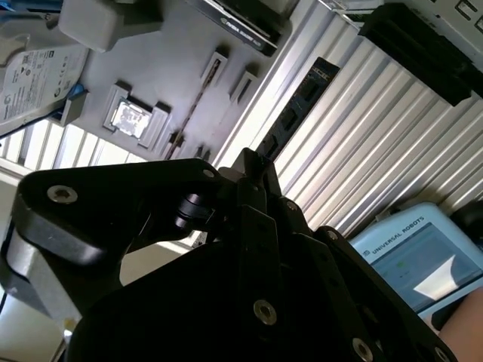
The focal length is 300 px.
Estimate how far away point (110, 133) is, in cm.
34.3
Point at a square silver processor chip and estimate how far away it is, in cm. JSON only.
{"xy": [130, 118], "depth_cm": 33.1}
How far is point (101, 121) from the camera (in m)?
0.34
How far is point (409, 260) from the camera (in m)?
0.42
